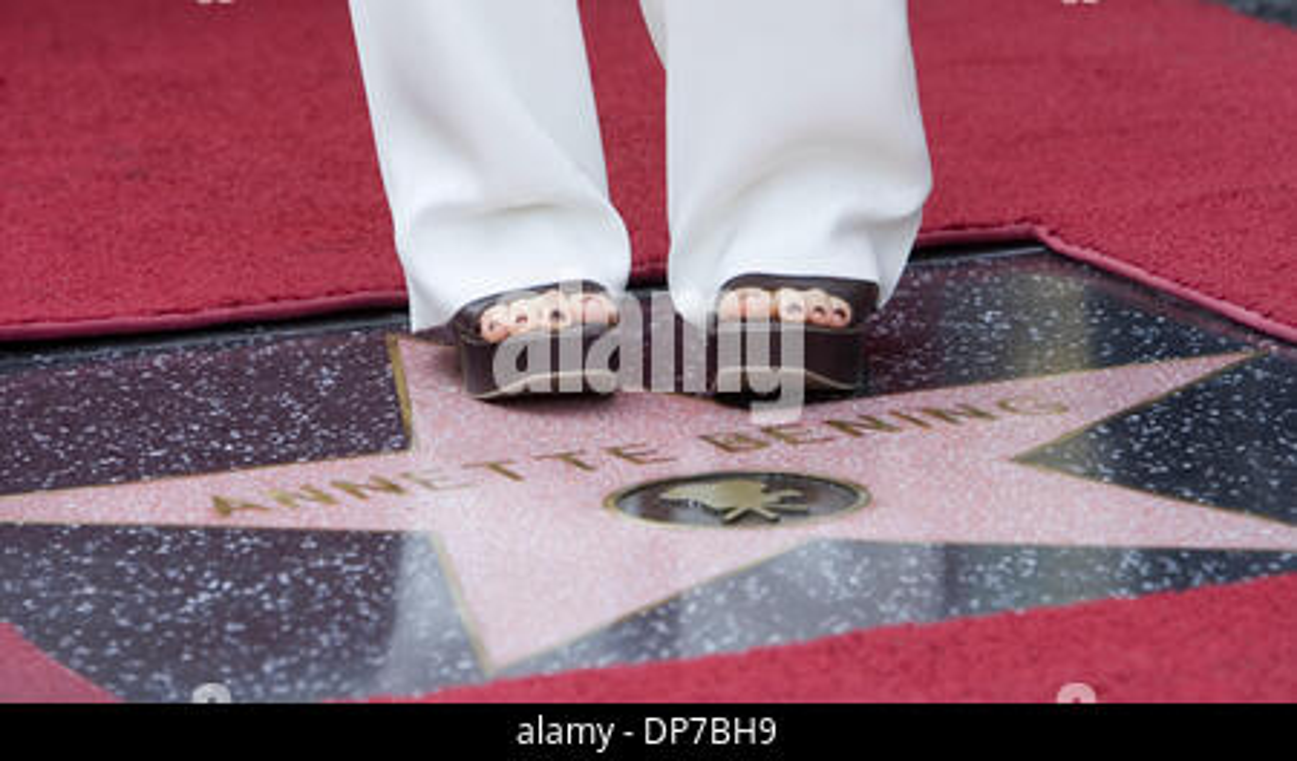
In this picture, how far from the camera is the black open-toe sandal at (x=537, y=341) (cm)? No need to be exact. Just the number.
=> 188
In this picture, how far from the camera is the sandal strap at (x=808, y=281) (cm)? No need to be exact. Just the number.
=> 190
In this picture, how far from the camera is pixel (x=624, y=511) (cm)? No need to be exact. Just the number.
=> 171
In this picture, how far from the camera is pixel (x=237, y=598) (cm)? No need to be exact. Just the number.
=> 162
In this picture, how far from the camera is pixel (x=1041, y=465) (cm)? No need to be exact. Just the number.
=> 176
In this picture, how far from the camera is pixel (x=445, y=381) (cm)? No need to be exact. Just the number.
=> 195
